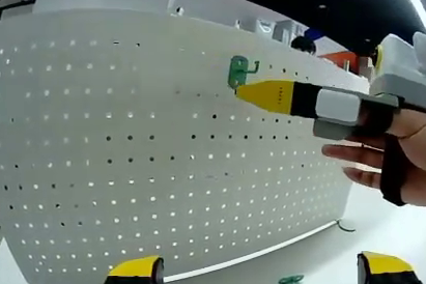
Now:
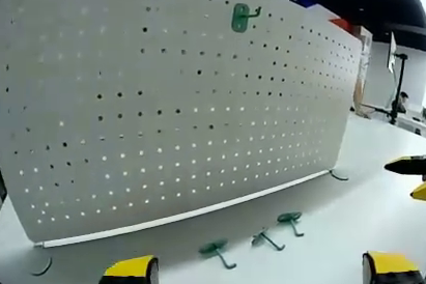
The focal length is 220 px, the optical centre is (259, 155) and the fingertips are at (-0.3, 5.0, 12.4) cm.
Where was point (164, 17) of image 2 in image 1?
[155, 74]
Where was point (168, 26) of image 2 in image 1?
[160, 85]
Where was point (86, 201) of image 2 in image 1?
[82, 254]
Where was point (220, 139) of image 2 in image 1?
[219, 188]
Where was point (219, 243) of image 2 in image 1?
out of view
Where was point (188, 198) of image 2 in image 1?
[185, 249]
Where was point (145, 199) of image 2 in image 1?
[140, 248]
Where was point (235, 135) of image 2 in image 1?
[236, 183]
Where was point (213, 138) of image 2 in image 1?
[212, 187]
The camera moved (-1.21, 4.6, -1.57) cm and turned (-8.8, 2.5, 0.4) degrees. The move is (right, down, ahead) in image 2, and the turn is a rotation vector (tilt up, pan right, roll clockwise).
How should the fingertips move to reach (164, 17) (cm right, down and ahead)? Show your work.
Same point in image 1: (155, 74)
Lens distortion: too large to triangulate
Estimated depth ≈ 20.4 cm
Right of the camera ≈ -11.2 cm
Down from the camera ≈ -16.4 cm
From the fingertips = (right, down, depth) - fingertips = (-11.2, -16.4, 20.4) - (-0.3, 5.0, 12.4) = (-10.9, -21.4, 8.0) cm
Would the fingertips close on that exact spot? no
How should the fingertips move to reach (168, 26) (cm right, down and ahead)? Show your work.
Same point in image 1: (160, 85)
Lens distortion: too large to triangulate
Estimated depth ≈ 21.3 cm
Right of the camera ≈ -10.8 cm
Down from the camera ≈ -15.5 cm
From the fingertips = (right, down, depth) - fingertips = (-10.8, -15.5, 21.3) - (-0.3, 5.0, 12.4) = (-10.5, -20.5, 8.9) cm
Would the fingertips close on that exact spot? no
